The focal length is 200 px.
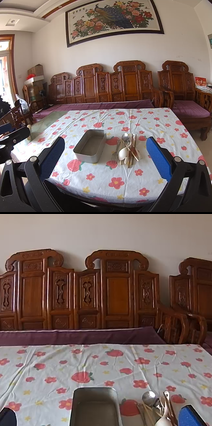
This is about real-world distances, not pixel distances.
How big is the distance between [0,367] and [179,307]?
137.5 centimetres

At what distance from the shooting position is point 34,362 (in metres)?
0.800

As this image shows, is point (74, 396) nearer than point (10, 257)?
Yes

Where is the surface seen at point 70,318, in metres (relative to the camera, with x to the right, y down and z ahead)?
(-0.286, -0.015, 1.616)

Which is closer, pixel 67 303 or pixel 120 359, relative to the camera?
pixel 120 359

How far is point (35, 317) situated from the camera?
1.603 metres

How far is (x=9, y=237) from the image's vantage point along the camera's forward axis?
1552mm

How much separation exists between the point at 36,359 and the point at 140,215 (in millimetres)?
1454

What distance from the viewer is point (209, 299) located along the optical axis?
166.1cm

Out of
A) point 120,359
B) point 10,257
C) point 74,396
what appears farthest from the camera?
point 10,257

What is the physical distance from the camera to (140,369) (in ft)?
2.497

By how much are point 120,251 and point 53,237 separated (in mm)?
582

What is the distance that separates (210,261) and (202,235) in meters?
0.264

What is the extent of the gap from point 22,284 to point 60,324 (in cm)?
48.2

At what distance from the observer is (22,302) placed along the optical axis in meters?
1.596

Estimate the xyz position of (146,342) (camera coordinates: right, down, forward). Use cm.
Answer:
(27.7, 14.9, 133.2)

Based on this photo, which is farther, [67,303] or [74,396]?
[67,303]

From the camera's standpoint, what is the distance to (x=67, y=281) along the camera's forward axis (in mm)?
1612

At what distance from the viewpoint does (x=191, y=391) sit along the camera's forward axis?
61.8 centimetres

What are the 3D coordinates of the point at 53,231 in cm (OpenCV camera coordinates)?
(-43.6, -78.0, 157.2)

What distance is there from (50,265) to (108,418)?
4.624 ft

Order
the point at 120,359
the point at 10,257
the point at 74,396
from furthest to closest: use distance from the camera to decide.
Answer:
1. the point at 10,257
2. the point at 120,359
3. the point at 74,396

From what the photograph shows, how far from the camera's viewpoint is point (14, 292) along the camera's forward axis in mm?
1590
